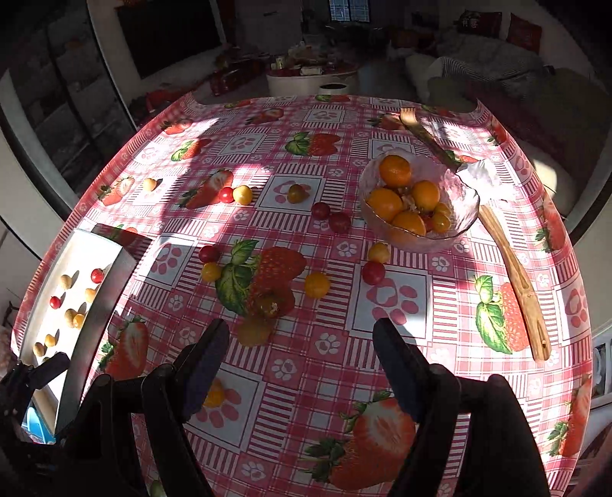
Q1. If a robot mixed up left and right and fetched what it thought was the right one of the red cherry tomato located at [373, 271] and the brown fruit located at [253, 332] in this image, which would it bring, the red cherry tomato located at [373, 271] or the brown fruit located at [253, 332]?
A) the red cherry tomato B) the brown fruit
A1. B

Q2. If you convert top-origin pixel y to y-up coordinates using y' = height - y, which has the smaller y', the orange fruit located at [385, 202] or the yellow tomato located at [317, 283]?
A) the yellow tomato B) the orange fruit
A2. A

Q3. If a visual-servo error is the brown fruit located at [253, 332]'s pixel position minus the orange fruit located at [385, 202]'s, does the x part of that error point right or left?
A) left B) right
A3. A

